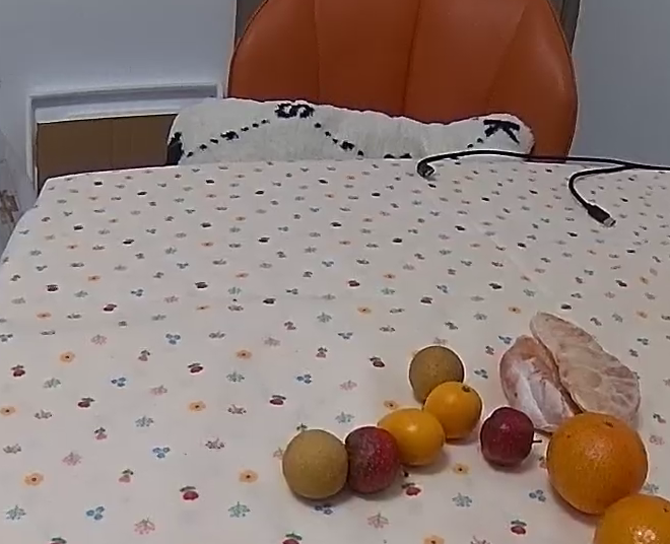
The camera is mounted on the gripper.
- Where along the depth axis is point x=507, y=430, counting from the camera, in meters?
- It's 0.304m away.
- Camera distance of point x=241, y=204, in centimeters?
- About 55.3cm.
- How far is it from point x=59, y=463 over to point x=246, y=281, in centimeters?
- Around 17.7cm, point to point.
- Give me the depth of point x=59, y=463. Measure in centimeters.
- The camera is 29.5cm from point x=59, y=463.
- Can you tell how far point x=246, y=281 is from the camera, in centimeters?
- Roughly 44.3cm.
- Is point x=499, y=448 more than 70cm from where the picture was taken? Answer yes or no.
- No.
